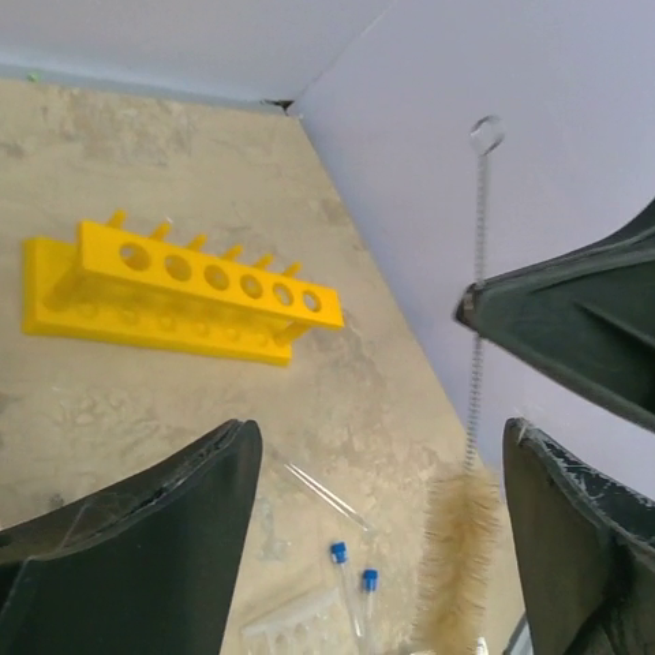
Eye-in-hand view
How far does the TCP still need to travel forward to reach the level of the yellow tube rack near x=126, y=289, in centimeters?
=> 22.5 centimeters
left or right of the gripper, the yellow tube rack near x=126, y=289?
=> left
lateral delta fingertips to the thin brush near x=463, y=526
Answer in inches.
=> 1.0 inches right
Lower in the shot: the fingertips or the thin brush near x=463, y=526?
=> the thin brush near x=463, y=526
